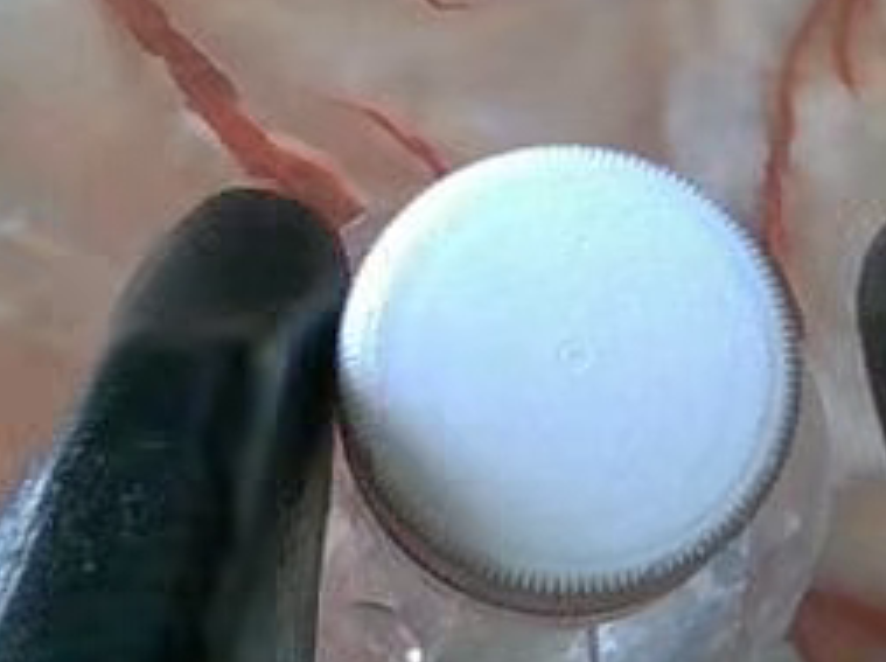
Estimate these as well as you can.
Query: At a 0.62 inches opening, is the white cap seen at x=565, y=341 too wide for the gripper fingers?
Result: Yes.
Query: Considering only horizontal position, should the small bottle be moved right or left to be centred in the frame?
Result: Left.
